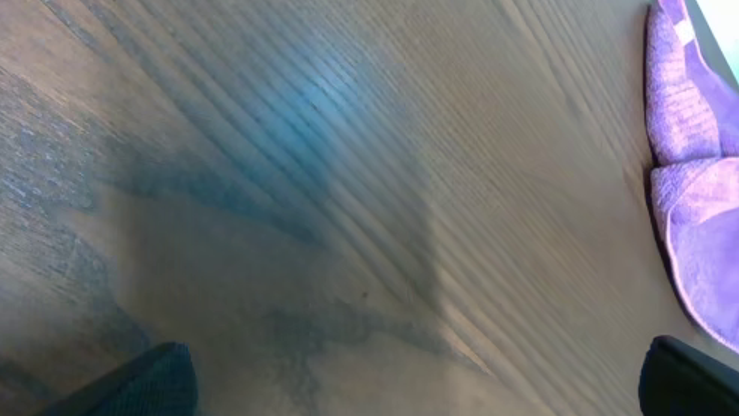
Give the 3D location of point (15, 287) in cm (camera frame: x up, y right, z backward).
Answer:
(-2.0, -8.8, -13.0)

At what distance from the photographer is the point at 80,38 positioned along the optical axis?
0.479 ft

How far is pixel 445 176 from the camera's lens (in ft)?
0.75

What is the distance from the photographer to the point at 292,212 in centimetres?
17.8

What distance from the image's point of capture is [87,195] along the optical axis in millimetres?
142

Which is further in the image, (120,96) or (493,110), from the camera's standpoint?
(493,110)

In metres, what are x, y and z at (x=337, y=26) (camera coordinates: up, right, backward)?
(0.076, -0.013, -0.203)

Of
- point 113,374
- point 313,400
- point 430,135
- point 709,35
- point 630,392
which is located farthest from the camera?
point 709,35

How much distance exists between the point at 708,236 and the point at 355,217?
362mm

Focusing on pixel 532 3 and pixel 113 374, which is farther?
pixel 532 3

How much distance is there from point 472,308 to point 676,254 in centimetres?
23.2

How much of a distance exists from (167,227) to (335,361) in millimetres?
75

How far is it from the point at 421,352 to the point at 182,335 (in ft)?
0.32

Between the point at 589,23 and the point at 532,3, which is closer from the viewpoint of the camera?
the point at 532,3

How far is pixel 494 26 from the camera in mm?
271

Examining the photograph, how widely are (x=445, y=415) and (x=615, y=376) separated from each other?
0.15m

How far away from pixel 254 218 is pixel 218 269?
0.068 feet

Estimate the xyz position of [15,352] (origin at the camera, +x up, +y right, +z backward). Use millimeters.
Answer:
(-35, -87, -128)

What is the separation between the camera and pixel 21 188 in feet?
0.44

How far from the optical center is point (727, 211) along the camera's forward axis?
0.41m

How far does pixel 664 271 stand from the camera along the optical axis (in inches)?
14.01

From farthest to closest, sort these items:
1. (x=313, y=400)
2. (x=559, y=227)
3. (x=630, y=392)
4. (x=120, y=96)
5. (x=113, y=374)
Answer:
(x=630, y=392)
(x=559, y=227)
(x=313, y=400)
(x=120, y=96)
(x=113, y=374)

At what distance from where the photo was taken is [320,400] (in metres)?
0.17
